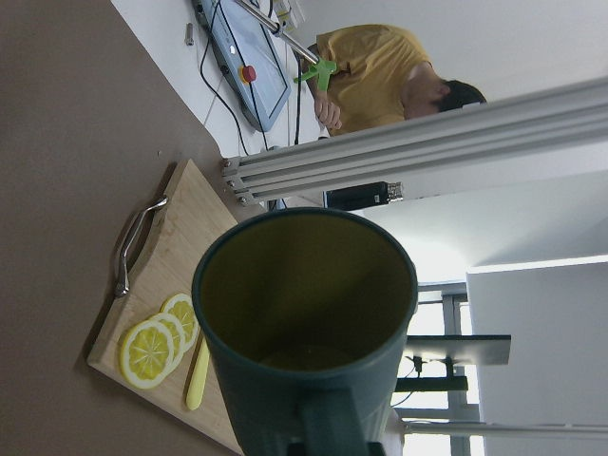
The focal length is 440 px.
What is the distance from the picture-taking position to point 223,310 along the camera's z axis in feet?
0.598

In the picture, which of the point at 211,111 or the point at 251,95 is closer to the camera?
the point at 211,111

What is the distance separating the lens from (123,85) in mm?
438

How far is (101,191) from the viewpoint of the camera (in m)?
0.394

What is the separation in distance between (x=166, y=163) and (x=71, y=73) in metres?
0.131

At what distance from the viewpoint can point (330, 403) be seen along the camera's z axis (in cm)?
11.7

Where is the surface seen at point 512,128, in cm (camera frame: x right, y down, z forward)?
(21.7, -10.7, 46.2)

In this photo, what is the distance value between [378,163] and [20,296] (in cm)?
38.2

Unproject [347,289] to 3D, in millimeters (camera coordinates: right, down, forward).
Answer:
(19, 26, 193)

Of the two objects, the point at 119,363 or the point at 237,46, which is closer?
the point at 119,363

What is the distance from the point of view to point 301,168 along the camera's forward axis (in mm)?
550

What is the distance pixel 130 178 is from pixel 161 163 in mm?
52

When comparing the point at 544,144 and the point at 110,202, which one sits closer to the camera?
the point at 110,202

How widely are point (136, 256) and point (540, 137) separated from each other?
1.401 feet

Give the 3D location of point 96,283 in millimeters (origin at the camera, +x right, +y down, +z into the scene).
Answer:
(-178, 45, 377)

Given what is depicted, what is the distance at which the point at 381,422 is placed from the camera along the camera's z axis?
0.511ft

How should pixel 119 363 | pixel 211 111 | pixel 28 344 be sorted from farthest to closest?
pixel 211 111 > pixel 119 363 > pixel 28 344

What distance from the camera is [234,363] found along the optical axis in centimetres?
12.5

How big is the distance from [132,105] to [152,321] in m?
0.217

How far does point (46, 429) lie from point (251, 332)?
0.730 feet

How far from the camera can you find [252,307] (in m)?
0.196

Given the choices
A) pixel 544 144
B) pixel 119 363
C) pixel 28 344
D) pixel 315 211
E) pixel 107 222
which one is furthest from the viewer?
pixel 544 144

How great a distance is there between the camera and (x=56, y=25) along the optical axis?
372mm
